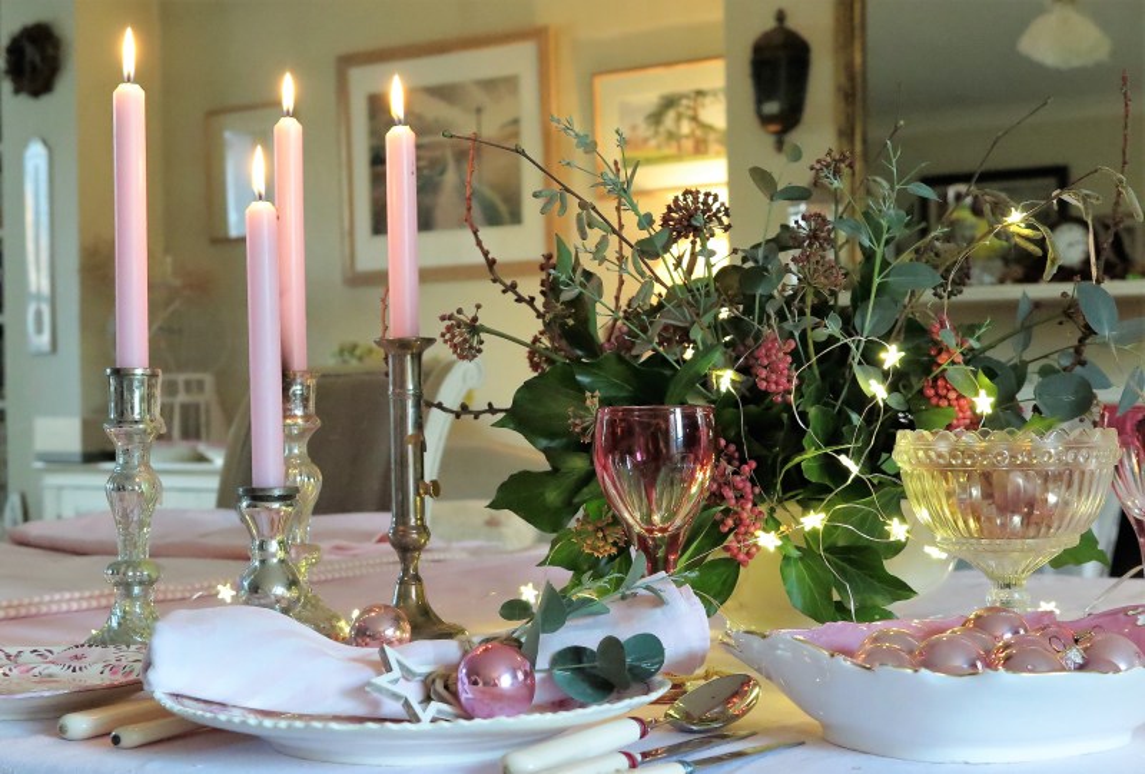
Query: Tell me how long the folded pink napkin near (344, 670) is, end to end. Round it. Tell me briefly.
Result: I'd put the folded pink napkin near (344, 670) at 0.3 m.
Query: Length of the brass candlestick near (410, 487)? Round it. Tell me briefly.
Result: I'd say 0.2 m.
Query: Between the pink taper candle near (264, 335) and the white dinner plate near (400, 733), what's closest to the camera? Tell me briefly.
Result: The white dinner plate is nearer the lens.
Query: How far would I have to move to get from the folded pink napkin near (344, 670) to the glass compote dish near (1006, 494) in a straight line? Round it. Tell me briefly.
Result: That's roughly 0.4 m.
